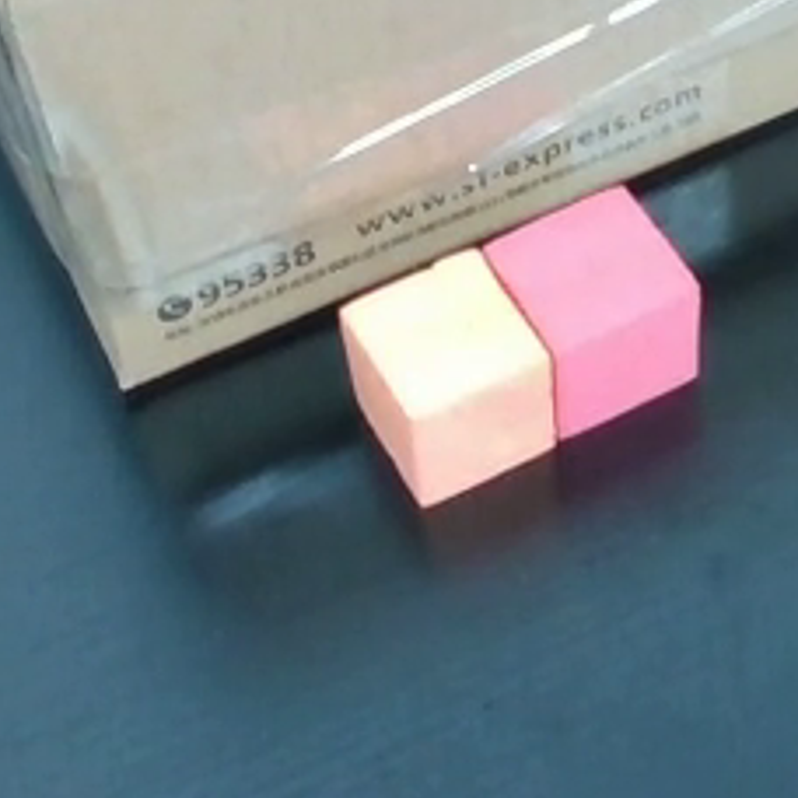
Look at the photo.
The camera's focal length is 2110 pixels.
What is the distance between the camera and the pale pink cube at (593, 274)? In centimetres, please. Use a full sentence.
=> The pale pink cube at (593, 274) has a depth from the camera of 48 cm.
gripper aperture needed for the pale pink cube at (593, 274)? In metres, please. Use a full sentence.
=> The width across the pale pink cube at (593, 274) works out to 0.04 m.
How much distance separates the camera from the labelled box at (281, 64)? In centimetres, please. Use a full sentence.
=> The camera is separated from the labelled box at (281, 64) by 45 cm.
